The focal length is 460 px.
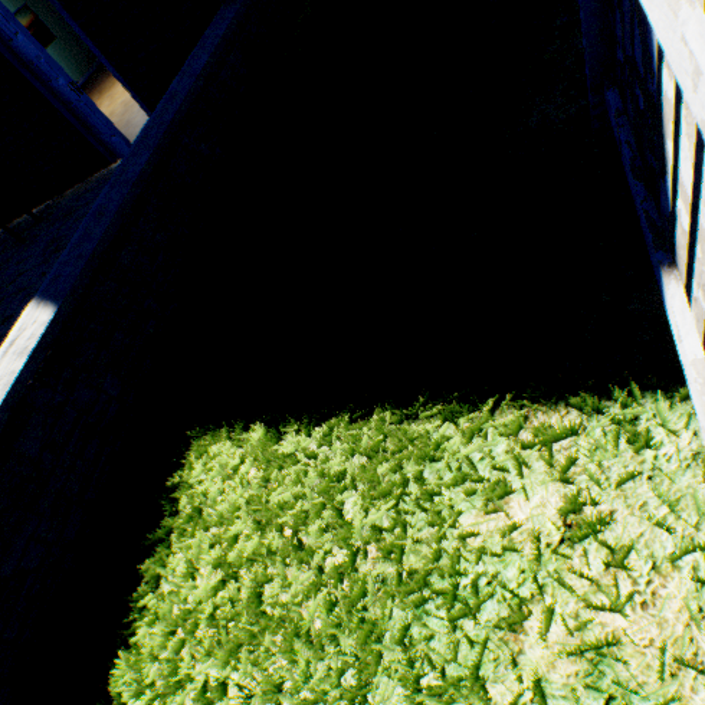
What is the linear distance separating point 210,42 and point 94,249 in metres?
2.85

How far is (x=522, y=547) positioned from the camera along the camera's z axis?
1.61 meters

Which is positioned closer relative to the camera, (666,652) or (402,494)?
(666,652)

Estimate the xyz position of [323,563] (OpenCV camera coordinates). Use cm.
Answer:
(-12, 88, 188)

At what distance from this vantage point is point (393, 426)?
2.09 meters

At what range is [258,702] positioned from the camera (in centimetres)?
165

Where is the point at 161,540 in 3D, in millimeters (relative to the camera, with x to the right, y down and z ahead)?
(-1018, 1007, 2385)

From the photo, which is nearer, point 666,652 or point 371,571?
point 666,652

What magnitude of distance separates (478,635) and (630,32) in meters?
2.11

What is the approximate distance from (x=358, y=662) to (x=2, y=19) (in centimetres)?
728

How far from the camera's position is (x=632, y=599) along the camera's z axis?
139 centimetres

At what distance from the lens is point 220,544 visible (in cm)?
221

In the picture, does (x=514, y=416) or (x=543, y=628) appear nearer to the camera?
(x=543, y=628)

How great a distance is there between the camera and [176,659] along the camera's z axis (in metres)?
1.89

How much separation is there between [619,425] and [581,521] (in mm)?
422

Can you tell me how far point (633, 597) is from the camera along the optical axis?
1390 mm

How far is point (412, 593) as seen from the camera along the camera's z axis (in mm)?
1680

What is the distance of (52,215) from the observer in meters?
7.37

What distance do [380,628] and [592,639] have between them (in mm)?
687

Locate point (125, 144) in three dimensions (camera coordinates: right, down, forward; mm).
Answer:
(-3027, -2751, 6196)

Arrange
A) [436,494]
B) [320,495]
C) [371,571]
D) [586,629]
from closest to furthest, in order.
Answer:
[586,629], [371,571], [436,494], [320,495]

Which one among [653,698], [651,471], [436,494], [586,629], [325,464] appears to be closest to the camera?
[653,698]

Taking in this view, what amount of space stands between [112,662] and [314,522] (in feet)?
3.90
